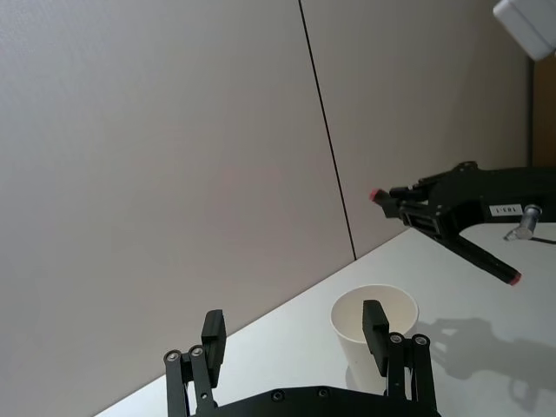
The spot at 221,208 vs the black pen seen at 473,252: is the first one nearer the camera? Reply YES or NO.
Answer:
NO.
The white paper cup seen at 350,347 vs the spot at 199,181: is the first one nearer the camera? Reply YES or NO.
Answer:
YES.
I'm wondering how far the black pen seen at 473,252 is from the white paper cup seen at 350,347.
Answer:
Approximately 14.0 cm.
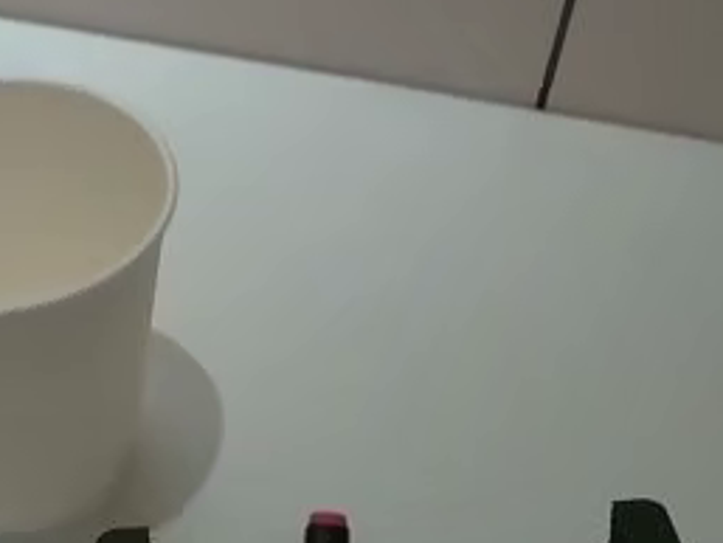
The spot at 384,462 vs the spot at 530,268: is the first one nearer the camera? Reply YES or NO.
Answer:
YES.
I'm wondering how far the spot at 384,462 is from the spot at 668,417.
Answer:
Approximately 10.6 cm.
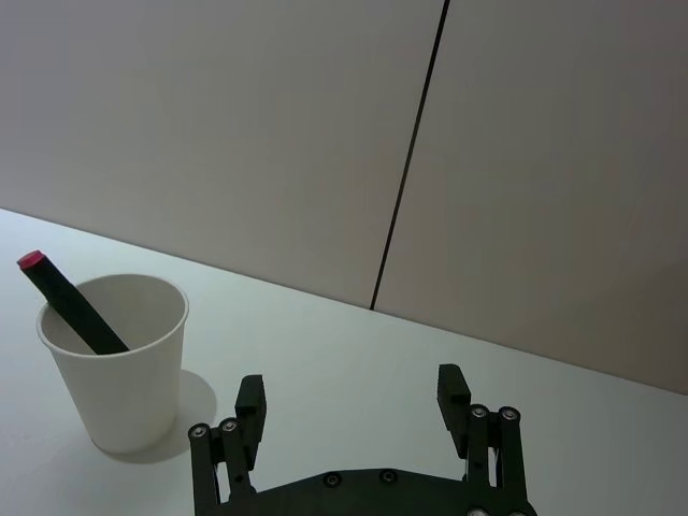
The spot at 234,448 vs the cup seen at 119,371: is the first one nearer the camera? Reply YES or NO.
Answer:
YES.
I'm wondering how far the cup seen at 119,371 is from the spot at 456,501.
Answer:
Approximately 22.0 cm.
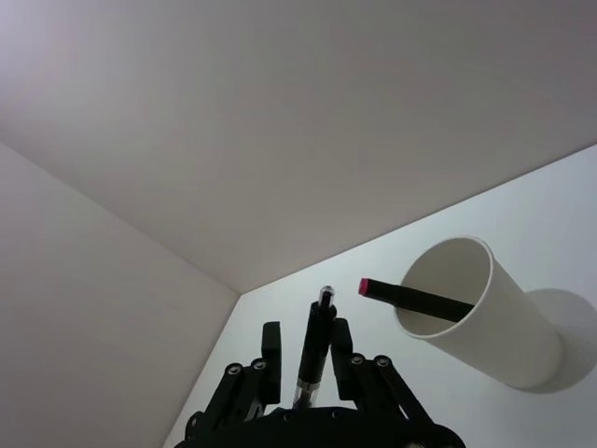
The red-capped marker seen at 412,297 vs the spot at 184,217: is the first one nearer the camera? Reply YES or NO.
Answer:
YES.
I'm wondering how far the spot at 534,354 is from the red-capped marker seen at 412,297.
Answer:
Approximately 9.3 cm.
